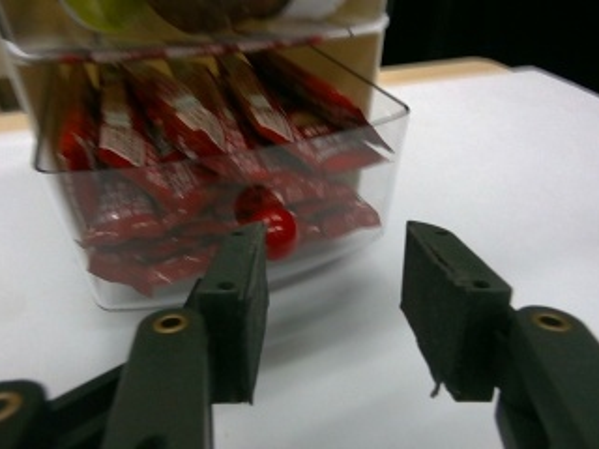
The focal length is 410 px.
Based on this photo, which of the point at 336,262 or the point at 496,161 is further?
the point at 496,161

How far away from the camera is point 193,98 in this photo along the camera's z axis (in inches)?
6.30

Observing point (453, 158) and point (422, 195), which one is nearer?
point (422, 195)

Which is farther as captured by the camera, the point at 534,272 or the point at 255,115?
the point at 534,272

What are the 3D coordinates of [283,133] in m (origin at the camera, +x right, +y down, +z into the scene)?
(-0.006, -0.034, 0.152)

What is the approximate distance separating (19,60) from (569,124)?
382mm

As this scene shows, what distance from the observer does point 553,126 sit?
33.2 cm

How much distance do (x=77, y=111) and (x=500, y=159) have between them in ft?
0.86

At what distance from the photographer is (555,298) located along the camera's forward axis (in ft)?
0.62

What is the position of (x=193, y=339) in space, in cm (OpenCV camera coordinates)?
(-1.7, 1.8, 6.5)

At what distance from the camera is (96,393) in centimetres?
6.3

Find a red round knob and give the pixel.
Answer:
(276, 227)

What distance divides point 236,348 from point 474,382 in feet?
0.15

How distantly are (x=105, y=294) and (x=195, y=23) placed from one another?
0.358 ft

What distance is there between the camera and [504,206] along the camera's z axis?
24.2cm

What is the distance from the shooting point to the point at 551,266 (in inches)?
8.02

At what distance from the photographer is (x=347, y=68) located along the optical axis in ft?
0.55

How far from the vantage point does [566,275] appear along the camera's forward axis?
0.20 m
